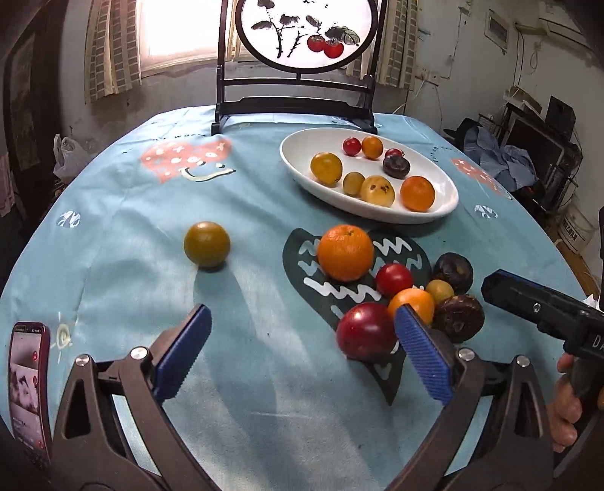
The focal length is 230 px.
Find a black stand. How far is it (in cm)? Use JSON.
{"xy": [359, 115], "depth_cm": 49.5}
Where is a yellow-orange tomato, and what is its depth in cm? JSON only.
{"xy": [372, 145], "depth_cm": 34.1}
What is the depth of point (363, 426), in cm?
10.4
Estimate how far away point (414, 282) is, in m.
0.192
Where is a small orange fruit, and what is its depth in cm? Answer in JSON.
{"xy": [344, 251], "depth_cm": 17.0}
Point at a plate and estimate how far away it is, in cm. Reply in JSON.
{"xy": [298, 148], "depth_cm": 32.3}
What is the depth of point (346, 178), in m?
0.258
